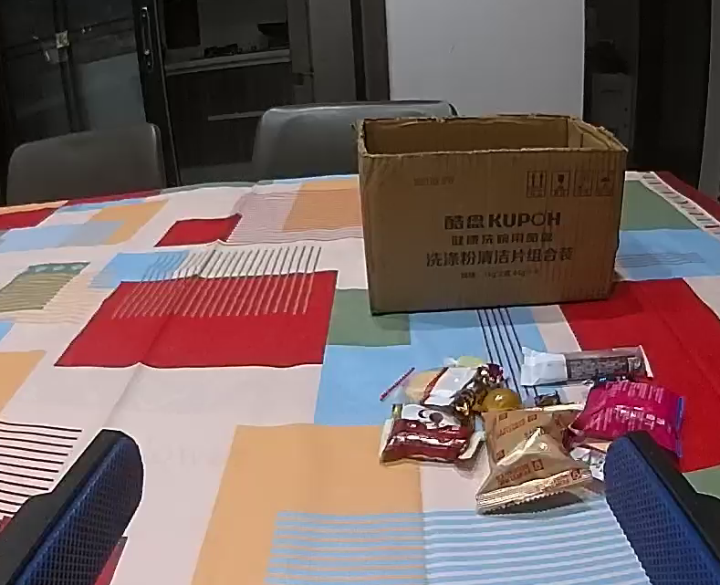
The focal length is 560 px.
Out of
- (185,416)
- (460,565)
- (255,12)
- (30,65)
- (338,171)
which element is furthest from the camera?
(255,12)

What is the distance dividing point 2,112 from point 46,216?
127.6 centimetres

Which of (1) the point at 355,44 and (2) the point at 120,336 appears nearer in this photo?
(2) the point at 120,336

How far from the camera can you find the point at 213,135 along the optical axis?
11.780 ft

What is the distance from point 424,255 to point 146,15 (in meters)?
1.553

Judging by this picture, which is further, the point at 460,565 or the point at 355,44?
the point at 355,44

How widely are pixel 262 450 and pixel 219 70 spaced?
3513mm

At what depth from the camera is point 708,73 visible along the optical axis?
93.84 inches

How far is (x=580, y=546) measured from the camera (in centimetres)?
27.6

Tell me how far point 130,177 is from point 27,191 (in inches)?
9.61

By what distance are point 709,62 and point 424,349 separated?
286.9cm

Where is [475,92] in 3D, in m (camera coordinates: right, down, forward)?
(0.342, -0.590, 1.564)

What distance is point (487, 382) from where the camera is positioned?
397 millimetres

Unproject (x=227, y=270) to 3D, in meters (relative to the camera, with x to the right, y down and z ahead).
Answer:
(-0.151, -0.024, 0.628)

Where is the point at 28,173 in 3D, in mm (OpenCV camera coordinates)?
(-676, -236, 984)

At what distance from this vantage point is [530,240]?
0.475m

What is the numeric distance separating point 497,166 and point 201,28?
3882 mm

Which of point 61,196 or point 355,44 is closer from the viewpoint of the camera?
point 61,196

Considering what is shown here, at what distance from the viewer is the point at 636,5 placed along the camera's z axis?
3082mm

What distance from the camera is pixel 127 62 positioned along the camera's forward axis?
1655 mm

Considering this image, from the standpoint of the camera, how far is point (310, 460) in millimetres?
358

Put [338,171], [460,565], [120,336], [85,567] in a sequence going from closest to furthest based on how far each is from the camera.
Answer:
[85,567], [460,565], [120,336], [338,171]

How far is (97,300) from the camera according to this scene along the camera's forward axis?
22.83 inches
